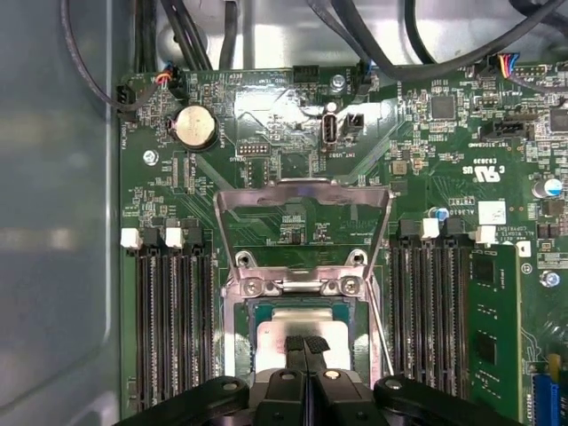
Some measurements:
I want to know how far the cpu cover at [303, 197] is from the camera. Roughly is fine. 17 cm from the camera.
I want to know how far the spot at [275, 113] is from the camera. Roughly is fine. 18 cm from the camera.
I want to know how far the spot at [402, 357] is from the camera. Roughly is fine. 17 cm from the camera.
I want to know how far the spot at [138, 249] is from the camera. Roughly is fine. 16 cm from the camera.
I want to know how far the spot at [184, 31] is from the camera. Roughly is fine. 19 cm from the camera.
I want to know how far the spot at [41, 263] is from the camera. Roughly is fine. 13 cm from the camera.
